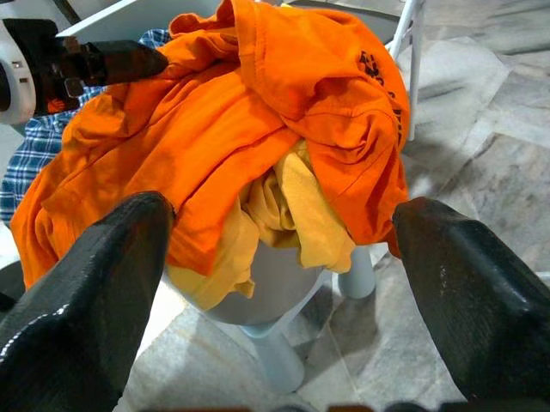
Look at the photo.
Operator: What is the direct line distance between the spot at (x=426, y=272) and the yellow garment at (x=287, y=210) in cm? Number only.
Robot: 18.1
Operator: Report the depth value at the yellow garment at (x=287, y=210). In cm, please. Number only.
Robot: 26.2
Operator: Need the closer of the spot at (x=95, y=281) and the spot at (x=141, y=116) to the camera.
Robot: spot at (x=95, y=281)
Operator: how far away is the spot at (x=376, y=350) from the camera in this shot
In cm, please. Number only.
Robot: 73.6
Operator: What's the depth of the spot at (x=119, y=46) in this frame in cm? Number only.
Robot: 25.1
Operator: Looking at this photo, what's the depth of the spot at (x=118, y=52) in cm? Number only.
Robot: 24.8
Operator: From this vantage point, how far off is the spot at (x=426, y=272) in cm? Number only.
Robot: 8.4
